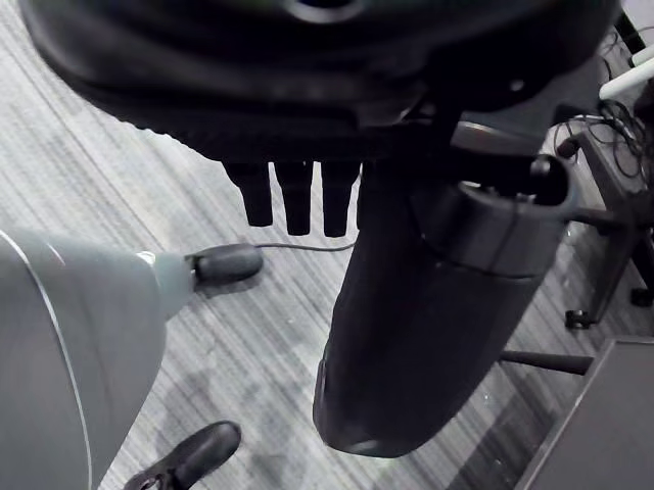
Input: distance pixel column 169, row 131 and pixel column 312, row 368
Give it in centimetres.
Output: Estimated: 61.6 cm.
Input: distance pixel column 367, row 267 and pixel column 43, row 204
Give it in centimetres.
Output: Estimated: 68.4 cm.
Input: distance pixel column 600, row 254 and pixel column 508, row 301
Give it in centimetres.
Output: Estimated: 126.0 cm.
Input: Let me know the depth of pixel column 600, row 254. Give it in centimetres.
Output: Approximately 102.3 cm.
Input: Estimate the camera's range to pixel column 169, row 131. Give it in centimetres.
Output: Estimated at 5.8 cm.
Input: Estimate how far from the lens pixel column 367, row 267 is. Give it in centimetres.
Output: It's 6.8 cm away.
